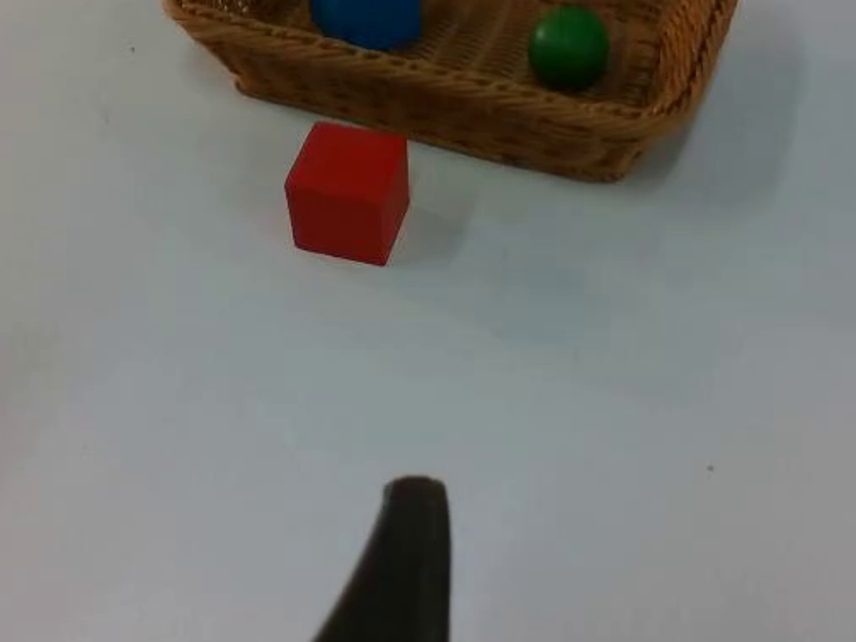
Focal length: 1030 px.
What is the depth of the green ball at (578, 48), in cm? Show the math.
True size ≈ 4.2 cm
Opposite edges: (530, 48), (608, 48)
Apparent size = 608 − 530 = 78 px
Distance from the camera = focal length × true size ÷ apparent size = 1030 × 4.2 ÷ 78 = 55.5 cm
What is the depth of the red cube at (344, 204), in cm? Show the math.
True size ≈ 6.5 cm
Opposite edges: (335, 255), (359, 128)
Apparent size = √((359 − 335)² + (255 − 128)²) = 129 px
Distance from the camera = focal length × true size ÷ apparent size = 1030 × 6.5 ÷ 129 = 51.9 cm
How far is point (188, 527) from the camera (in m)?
0.43
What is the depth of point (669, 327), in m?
0.49
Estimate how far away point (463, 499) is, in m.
0.43
